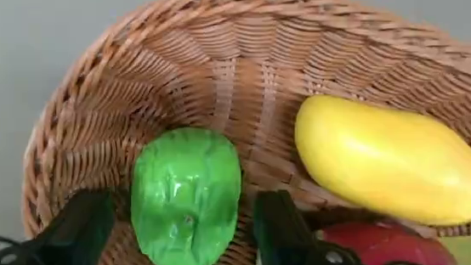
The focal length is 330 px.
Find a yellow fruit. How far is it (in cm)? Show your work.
Position in the image: (388, 160)
Opposite edges: (376, 211), (399, 110)
Span in the image = sqrt((399 - 376)**2 + (211 - 110)**2) = 104 px
Actual span ~ 6.1 cm
Depth = focal length * actual span / span in the image = 330 * 6.1 / 104 = 19.4 cm
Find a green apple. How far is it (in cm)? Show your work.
Position in the image: (185, 199)
Opposite edges: (130, 195), (238, 204)
Span in the image = sqrt((238 - 130)**2 + (204 - 195)**2) = 108 px
Actual span ~ 5.7 cm
Depth = focal length * actual span / span in the image = 330 * 5.7 / 108 = 17.4 cm
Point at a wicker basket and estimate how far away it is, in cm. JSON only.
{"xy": [260, 5], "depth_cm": 17.0}
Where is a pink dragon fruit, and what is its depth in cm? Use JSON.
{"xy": [388, 248], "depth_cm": 17.2}
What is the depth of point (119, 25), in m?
0.167
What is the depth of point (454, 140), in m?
0.187
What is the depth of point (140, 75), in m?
0.204
